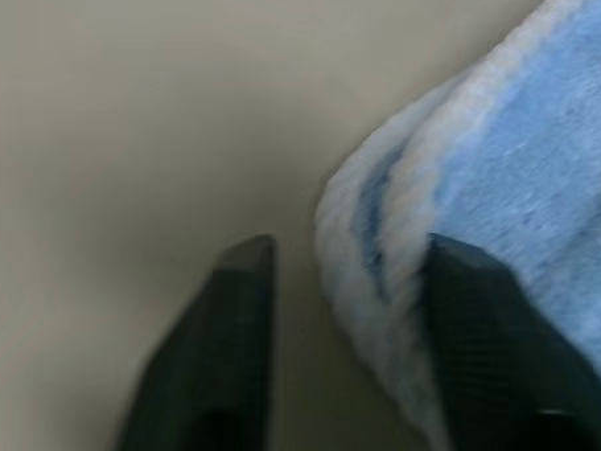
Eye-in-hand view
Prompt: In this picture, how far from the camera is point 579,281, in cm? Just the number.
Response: 10.1

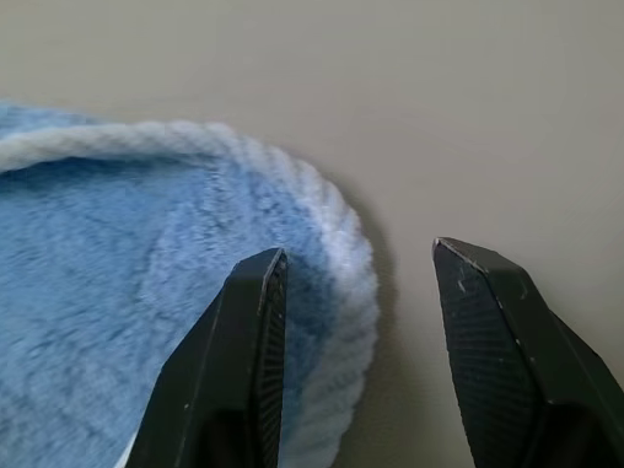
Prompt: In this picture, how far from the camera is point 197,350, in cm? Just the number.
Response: 6.8

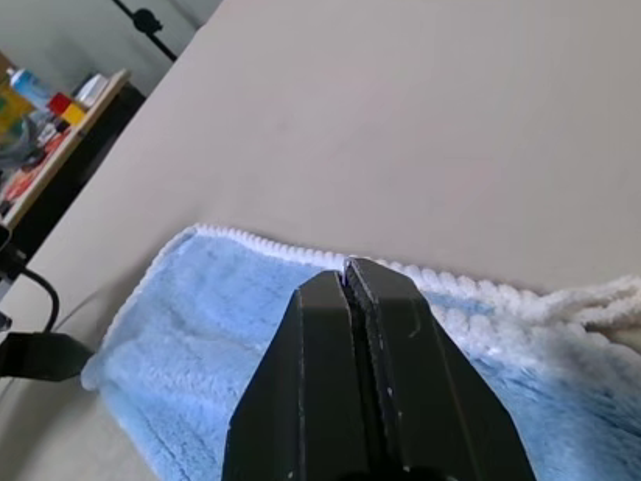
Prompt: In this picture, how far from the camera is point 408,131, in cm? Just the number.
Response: 27.3

